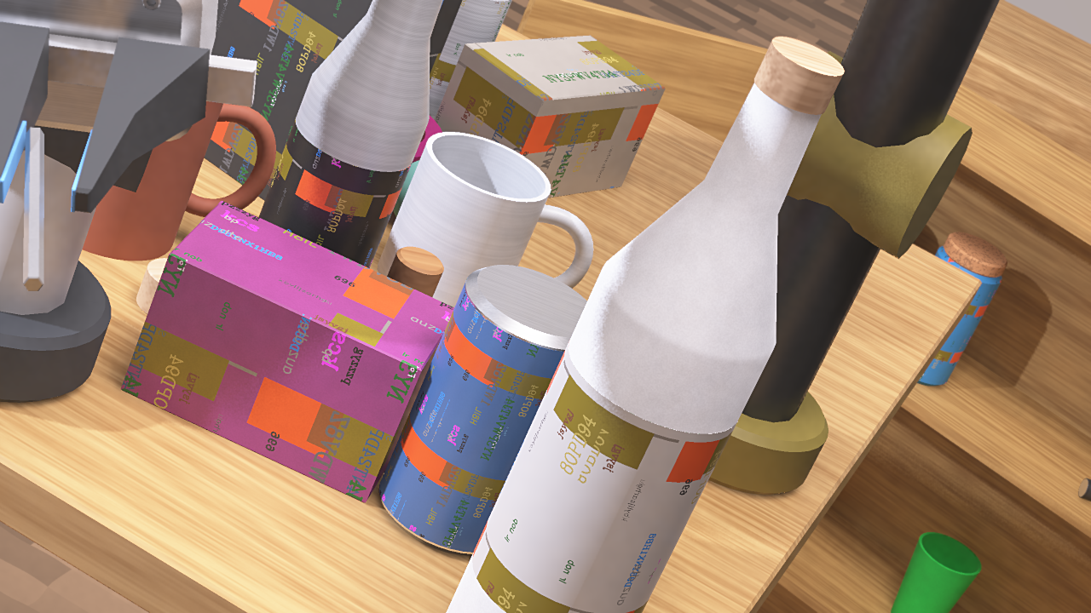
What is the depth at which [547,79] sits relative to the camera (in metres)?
1.420

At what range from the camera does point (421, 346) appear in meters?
1.066

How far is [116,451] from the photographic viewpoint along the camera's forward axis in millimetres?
1040

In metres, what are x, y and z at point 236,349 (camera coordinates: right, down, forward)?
(-0.140, 0.020, 1.063)

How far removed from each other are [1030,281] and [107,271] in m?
1.515

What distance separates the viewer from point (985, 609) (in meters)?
2.593

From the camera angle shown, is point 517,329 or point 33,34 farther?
point 517,329

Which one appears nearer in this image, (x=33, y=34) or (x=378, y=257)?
(x=33, y=34)

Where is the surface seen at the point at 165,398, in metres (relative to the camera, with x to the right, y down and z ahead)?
(-0.175, 0.043, 1.081)

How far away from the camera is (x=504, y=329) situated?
101.8 cm

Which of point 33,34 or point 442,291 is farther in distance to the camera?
point 442,291

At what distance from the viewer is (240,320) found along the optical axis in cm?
105.7

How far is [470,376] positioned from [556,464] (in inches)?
3.84

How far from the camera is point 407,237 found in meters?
1.260

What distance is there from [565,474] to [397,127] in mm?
235

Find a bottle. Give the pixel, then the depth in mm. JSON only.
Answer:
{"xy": [654, 374], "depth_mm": 916}

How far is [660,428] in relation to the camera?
92.5cm

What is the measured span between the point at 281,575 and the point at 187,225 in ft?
0.982
